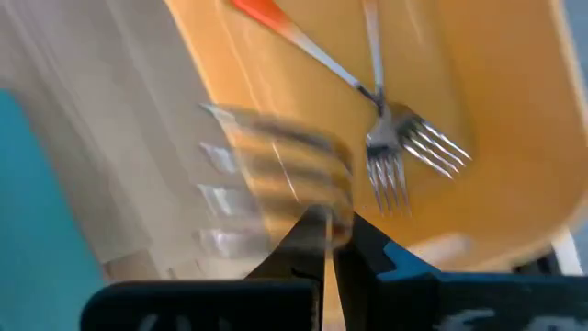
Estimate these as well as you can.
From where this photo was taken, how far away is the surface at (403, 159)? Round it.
8 in

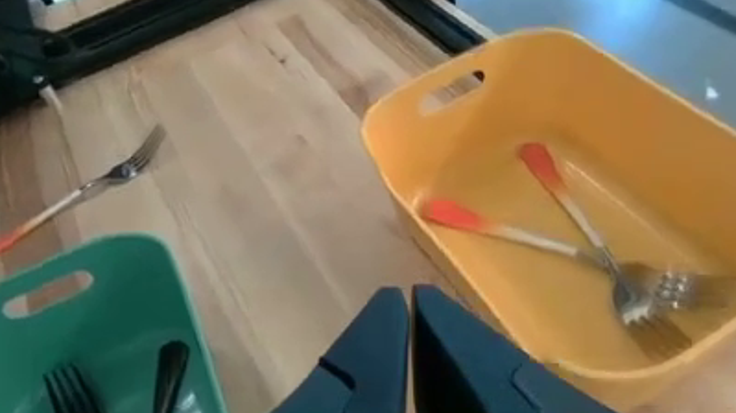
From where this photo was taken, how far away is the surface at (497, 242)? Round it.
14 in

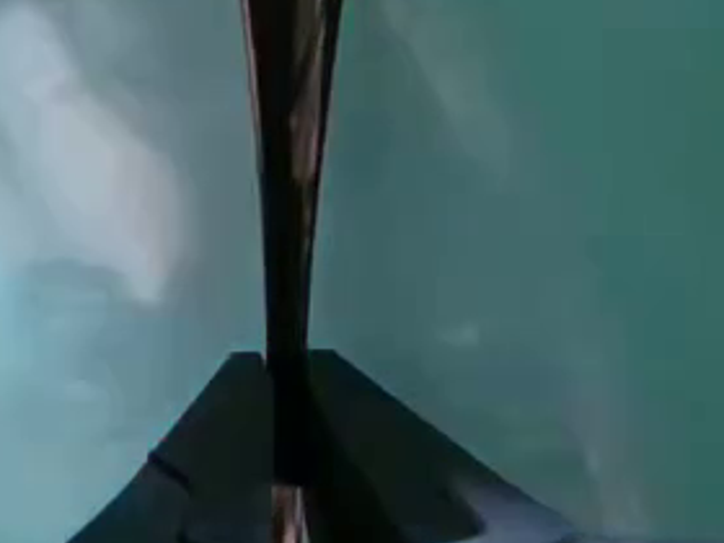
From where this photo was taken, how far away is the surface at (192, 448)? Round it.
3 in

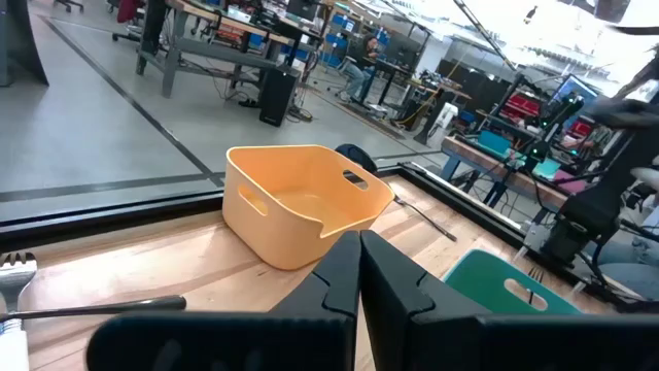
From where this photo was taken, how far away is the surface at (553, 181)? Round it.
64 in

